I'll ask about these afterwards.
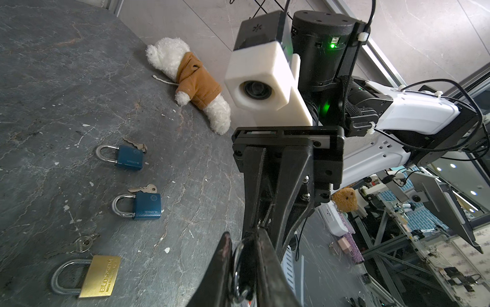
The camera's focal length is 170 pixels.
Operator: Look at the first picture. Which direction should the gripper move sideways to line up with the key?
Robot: left
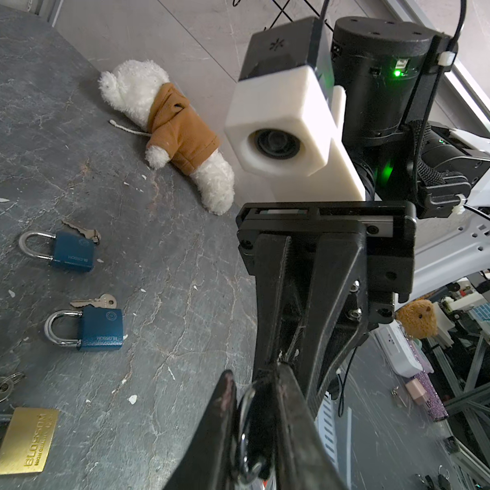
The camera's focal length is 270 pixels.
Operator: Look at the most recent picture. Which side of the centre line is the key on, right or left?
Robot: left
